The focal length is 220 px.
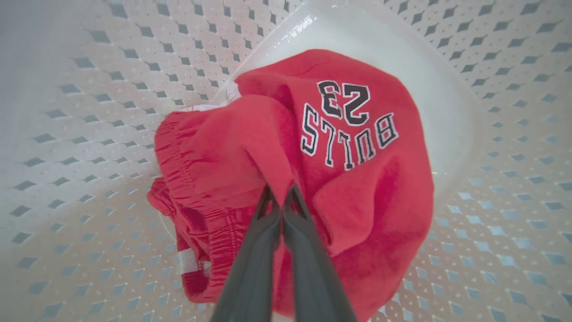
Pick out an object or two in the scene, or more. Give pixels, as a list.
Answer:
- red clothing (357,179)

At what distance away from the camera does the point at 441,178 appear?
0.184m

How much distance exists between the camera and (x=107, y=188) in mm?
144

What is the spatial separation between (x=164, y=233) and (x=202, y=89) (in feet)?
0.429

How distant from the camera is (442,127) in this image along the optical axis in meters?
0.176

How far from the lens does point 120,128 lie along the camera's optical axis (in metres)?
0.125

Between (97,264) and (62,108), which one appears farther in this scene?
(97,264)

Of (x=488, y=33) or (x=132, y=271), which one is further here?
(x=132, y=271)

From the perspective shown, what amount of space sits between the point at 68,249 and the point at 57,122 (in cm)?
8.3

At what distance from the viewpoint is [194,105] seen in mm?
164

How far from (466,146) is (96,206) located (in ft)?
0.891

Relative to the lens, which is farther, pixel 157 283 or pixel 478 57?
pixel 157 283

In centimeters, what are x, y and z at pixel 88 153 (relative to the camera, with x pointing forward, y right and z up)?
(11.8, -11.1, 0.1)

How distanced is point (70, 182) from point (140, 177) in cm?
4.8

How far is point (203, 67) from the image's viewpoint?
14.4 cm

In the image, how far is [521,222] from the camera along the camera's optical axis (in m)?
0.119

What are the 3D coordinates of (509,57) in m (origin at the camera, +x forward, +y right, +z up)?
(0.111, 0.119, 0.052)

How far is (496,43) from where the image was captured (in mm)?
111
